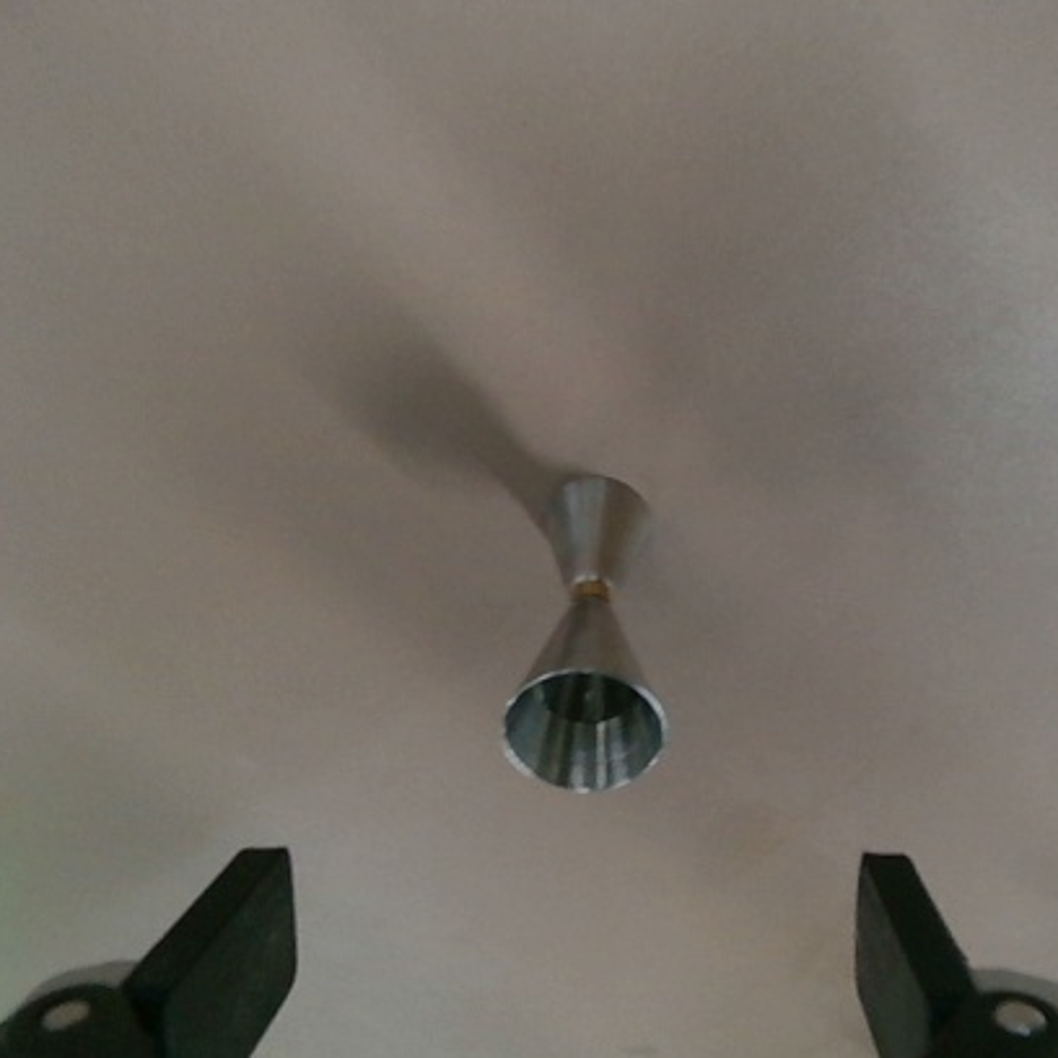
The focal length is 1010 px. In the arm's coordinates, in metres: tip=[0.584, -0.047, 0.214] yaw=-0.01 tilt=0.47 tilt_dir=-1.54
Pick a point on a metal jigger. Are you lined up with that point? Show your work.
Metal jigger: pixel (587, 719)
Where the gripper would land: (593, 378)
Gap right in the picture ≈ -0.003 m
Gap up in the picture ≈ -0.072 m
Picture right, in the arm's axes = (cos(yaw), sin(yaw)) = (cos(-0.01), sin(-0.01)) = (1.000, -0.010)
Picture up, in the arm's axes = (-sin(yaw), cos(yaw)) = (0.010, 1.000)
Move = gap right × picture right + gap up × picture up = -0.003 × (1.000, -0.010) + (-0.072) × (0.010, 1.000) = (-0.004, -0.072) m
Target = tip + move = (0.584, -0.047) + (-0.004, -0.072) = (0.580, -0.119) m
Distance to move = √((-0.004)² + (-0.072)²) = 0.072 m
Lined up (within 0.02 m)? 0.072 ≥ 0.02, so no
